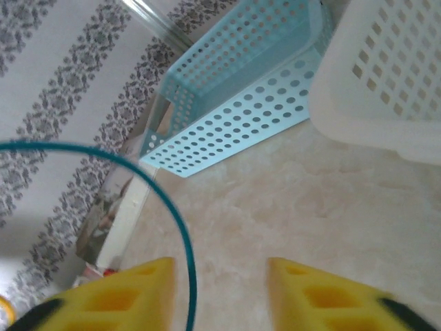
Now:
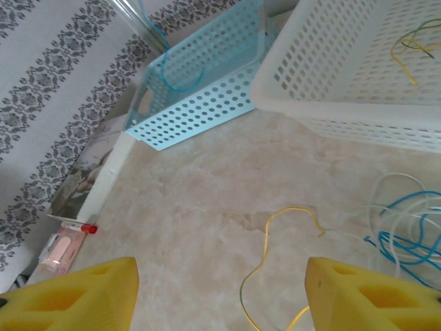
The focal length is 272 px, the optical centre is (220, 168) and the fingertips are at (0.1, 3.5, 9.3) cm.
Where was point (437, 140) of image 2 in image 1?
out of view
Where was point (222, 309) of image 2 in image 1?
out of view
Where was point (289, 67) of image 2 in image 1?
[377, 50]
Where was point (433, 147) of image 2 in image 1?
out of view
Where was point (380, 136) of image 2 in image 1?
out of view
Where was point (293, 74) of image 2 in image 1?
[386, 62]
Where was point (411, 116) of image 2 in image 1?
out of view
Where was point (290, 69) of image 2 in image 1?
[380, 53]
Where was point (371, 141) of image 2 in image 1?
out of view
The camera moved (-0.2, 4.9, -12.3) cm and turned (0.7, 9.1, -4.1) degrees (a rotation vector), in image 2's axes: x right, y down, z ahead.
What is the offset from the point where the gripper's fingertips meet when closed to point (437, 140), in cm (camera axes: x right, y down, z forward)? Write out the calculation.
In image 1: out of view, so can't triangulate
Depth by eye ~ 21.0 cm
Right of the camera ~ 17.0 cm
Down from the camera ~ -2.2 cm
Offset = (right, down, depth) - fingertips = (17.0, -2.2, 21.0) - (0.1, 3.5, 9.3) = (16.9, -5.7, 11.7) cm
Between the fingers? no
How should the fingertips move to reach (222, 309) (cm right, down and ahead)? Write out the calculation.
In image 1: out of view, so can't triangulate
Depth by eye ~ 29.2 cm
Right of the camera = (x - centre x) * depth / focal length = (222 - 220) * 29.2 / 272 = 0.2 cm
Down from the camera = (y - centre y) * depth / focal length = (309 - 168) * 29.2 / 272 = 15.1 cm
Offset = (right, down, depth) - fingertips = (0.2, 15.1, 29.2) - (0.1, 3.5, 9.3) = (0.1, 11.6, 19.9) cm
Between the fingers? no
